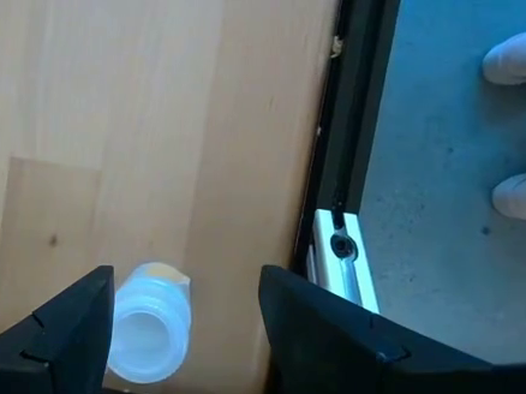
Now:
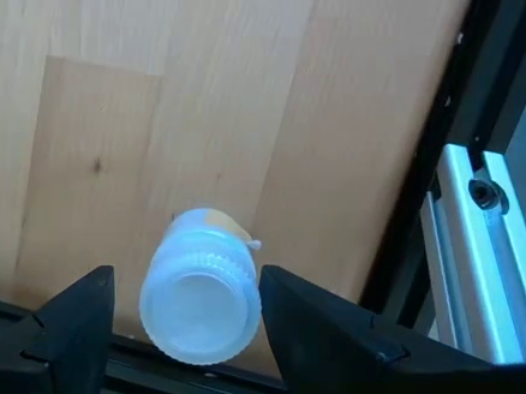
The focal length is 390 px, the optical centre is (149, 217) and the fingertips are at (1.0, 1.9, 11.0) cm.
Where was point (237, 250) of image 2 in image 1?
[173, 295]
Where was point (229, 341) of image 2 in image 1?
[163, 365]
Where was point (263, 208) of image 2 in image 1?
[188, 266]
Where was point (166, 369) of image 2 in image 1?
out of view
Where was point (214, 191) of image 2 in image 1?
[148, 255]
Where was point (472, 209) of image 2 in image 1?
[332, 259]
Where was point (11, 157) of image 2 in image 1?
out of view
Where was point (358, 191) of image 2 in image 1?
[260, 247]
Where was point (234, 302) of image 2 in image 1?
[169, 336]
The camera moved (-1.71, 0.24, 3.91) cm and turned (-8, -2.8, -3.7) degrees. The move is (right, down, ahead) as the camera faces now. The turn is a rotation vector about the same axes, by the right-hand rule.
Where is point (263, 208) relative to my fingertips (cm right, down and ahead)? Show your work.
Match in image 1: (188, 266)
Lens distortion: small
Without the rotation = (188, 266) rotated by (8, 2.8, 3.7) degrees = (205, 214)
Shift in x = 205 − 263 = -58 px
Pixels from centre = 205 − 149 = 56 px
Depth = (focal length × move right − pixels from centre × move ahead) / shift = (390 × (-1.71) − 56 × 3.91) / (-58) = (-666.9 − 218.96) / (-58) = -885.86 / (-58) = 15.3 cm
Right of the camera = (x − centre x) × depth / focal length = (263 − 149) × 15.3 / 390 = 4.5 cm
Down from the camera = (y − centre y) × depth / focal length = (208 − 217) × 15.3 / 390 = -0.4 cm
Offset = (right, down, depth) − fingertips = (4.5, -0.4, 15.3) − (1.0, 1.9, 11.0) = (3.5, -2.3, 4.3) cm
Between the fingers? no
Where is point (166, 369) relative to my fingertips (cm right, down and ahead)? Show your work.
Match in image 1: out of view, so can't triangulate
Estimated depth ≈ 15.6 cm
Right of the camera = (x − centre x) × depth / focal length = (166 − 149) × 15.6 / 390 = 0.7 cm
Down from the camera = (y − centre y) × depth / focal length = (369 − 217) × 15.6 / 390 = 6.1 cm
Offset = (right, down, depth) − fingertips = (0.7, 6.1, 15.6) − (1.0, 1.9, 11.0) = (-0.3, 4.2, 4.6) cm
Between the fingers? no
